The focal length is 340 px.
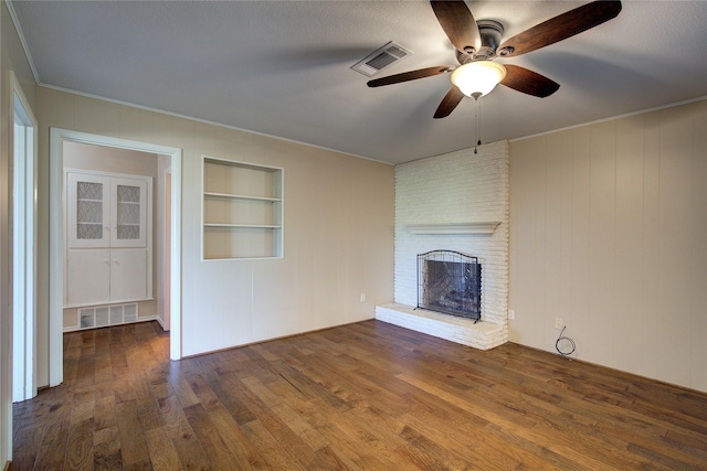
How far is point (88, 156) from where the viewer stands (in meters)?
4.54

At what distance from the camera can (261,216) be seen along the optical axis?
4.11 metres

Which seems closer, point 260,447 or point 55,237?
point 260,447

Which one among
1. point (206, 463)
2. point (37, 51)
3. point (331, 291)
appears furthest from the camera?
point (331, 291)

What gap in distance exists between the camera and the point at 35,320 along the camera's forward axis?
2.60 meters

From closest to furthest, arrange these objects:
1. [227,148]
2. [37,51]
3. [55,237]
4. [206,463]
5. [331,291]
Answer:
[206,463] → [37,51] → [55,237] → [227,148] → [331,291]

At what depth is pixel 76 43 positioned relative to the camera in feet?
6.91

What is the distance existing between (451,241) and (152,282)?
431cm

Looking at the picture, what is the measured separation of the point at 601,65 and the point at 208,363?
13.1 ft

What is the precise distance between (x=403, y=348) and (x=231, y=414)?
6.59ft

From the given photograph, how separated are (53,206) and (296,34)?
7.91 ft

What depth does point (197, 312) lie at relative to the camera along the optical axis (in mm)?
3455

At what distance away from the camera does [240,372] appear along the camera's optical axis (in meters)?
3.07

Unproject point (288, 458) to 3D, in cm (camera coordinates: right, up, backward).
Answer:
(-36, -126, -191)

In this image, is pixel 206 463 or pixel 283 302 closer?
pixel 206 463

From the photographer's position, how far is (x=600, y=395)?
2678 mm

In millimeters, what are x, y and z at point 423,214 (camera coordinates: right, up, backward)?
(1021, 306, -4934)

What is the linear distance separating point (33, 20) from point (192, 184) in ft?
5.60

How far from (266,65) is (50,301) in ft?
8.34

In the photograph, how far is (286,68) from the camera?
93.7 inches

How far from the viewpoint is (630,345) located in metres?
3.12

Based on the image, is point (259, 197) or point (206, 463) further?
point (259, 197)

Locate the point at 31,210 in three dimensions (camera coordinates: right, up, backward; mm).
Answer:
(-2344, 185, -2467)
